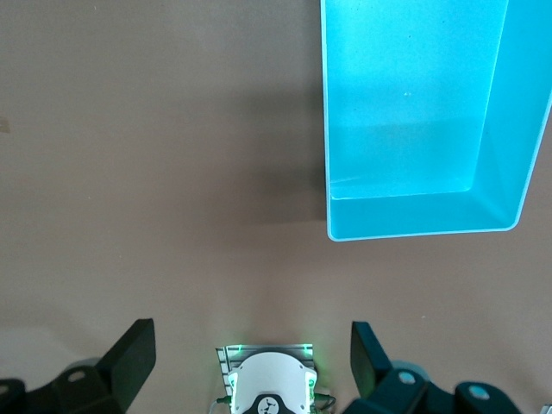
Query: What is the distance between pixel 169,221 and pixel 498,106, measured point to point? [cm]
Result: 50.3 cm
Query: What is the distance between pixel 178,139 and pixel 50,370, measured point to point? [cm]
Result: 63.1 cm
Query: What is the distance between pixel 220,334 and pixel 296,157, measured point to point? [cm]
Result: 39.4 cm
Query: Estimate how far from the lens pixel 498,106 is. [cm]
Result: 43.2 cm
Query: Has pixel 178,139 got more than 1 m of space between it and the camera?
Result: no
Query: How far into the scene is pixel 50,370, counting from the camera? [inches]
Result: 28.7 in
